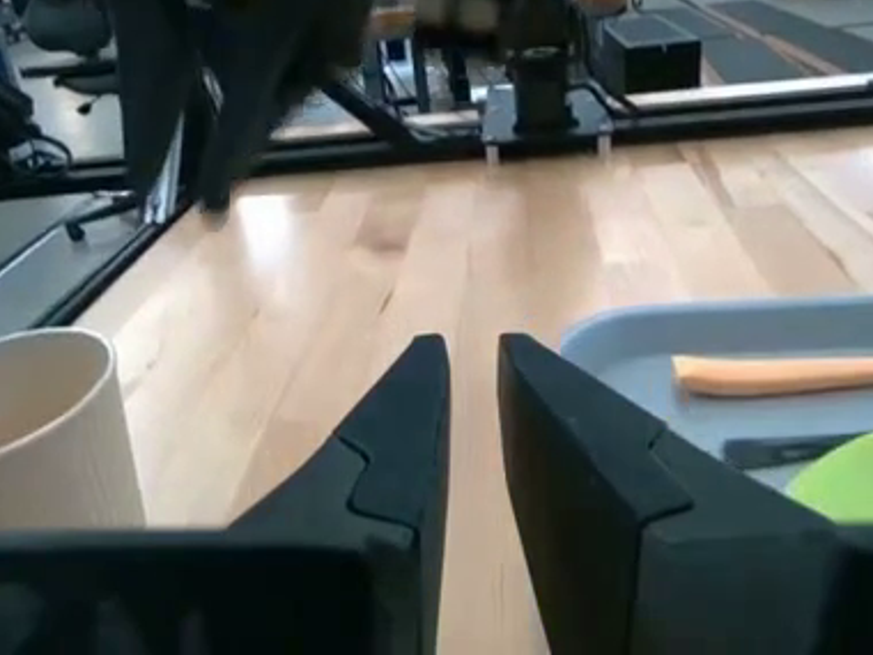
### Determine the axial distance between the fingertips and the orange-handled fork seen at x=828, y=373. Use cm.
Along where the gripper points, the separation between its tips and the orange-handled fork seen at x=828, y=373 is 21.4 centimeters.

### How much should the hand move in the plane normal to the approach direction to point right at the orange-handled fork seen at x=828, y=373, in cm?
To line the gripper up with the orange-handled fork seen at x=828, y=373 in its own frame, it should move 19.0 centimeters right and 13.0 centimeters down.

